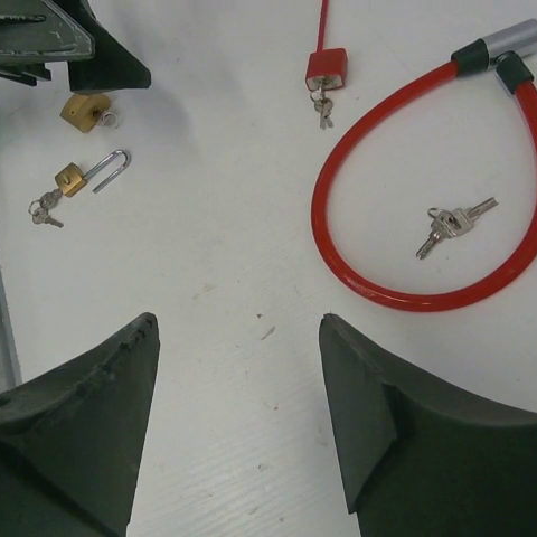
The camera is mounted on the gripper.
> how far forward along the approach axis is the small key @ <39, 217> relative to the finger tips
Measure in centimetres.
26 centimetres.
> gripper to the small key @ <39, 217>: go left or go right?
Left.
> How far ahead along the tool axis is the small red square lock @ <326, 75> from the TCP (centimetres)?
29 centimetres.
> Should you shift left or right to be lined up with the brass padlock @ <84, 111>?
Left.
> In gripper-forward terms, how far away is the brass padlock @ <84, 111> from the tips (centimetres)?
35 centimetres.
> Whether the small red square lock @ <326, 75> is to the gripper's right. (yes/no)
Yes.
